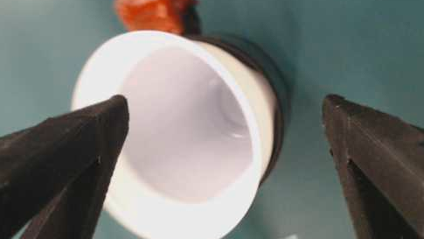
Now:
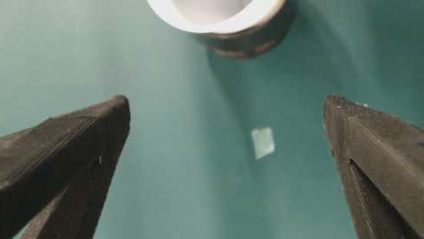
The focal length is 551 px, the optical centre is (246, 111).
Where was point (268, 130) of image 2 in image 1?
[293, 236]
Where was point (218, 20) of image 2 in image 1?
[201, 152]
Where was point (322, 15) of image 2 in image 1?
[323, 89]
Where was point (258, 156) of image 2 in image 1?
out of view
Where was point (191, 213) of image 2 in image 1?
out of view
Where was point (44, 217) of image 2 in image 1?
on the gripper
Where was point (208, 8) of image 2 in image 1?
[185, 143]
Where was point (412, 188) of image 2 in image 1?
on the gripper
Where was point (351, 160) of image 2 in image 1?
on the gripper
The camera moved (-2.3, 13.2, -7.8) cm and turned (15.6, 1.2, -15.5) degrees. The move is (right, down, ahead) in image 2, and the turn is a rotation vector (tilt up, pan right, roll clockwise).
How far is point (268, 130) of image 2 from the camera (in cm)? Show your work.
In image 1: (293, 236)
Lens distortion: small
Corrected for the turn = (293, 236) rotated by (-15.6, -1.2, 15.5) degrees = (225, 414)
Shift in y = 414 - 130 = 284 px
Pixels from centre = 414 - 111 = 303 px
Depth = (focal length * move down - pixels from centre * move ahead) / shift = (551 * 13.2 - 303 * (-7.8)) / 284 = (7273.2 - (-2363.4)) / 284 = 9636.6 / 284 = 33.9 cm
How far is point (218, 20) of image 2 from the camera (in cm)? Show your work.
In image 1: (201, 152)
Lens distortion: small
Corrected for the turn = (201, 152) rotated by (-15.6, -1.2, 15.5) degrees = (156, 292)
Shift in y = 292 - 20 = 272 px
Pixels from centre = 292 - 111 = 181 px
Depth = (focal length * move down - pixels from centre * move ahead) / shift = (551 * 13.2 - 181 * (-7.8)) / 272 = (7273.2 - (-1411.8)) / 272 = 8685 / 272 = 31.9 cm
